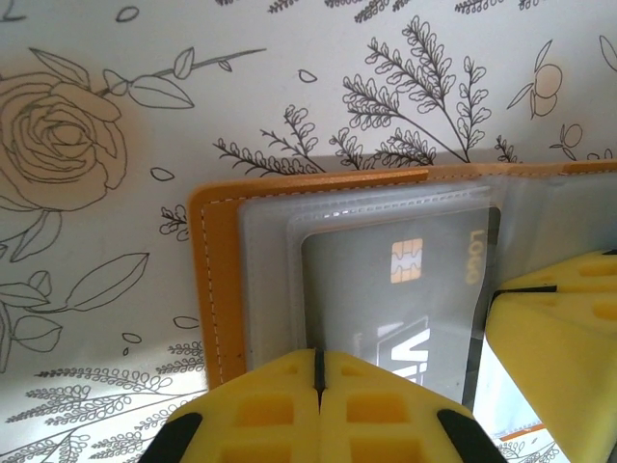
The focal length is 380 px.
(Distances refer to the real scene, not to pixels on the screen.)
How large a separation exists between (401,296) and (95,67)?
84mm

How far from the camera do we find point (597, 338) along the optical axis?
2.94 inches

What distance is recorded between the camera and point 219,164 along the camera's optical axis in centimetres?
8.2

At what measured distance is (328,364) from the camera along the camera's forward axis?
0.081 metres

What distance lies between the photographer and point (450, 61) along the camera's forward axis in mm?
91

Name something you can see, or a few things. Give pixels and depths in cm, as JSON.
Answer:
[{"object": "dark credit card", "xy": [386, 300], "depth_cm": 9.6}, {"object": "gold chip", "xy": [410, 258], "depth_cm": 9.5}]

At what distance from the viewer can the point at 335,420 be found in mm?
60

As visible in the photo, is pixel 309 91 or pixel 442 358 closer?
pixel 309 91

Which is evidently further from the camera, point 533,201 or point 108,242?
point 533,201

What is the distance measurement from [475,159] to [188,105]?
0.075m

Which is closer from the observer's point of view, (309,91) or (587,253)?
(309,91)

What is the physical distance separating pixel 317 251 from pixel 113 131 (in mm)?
49

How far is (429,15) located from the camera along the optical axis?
0.281 feet

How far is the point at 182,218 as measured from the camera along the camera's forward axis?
3.30 inches

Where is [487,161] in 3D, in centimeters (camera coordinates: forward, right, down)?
(10.4, 4.9, -2.0)

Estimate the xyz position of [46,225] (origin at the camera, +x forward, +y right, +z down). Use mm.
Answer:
(76, -54, -1)

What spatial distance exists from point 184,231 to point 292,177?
0.090 feet

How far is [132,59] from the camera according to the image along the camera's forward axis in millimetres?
71
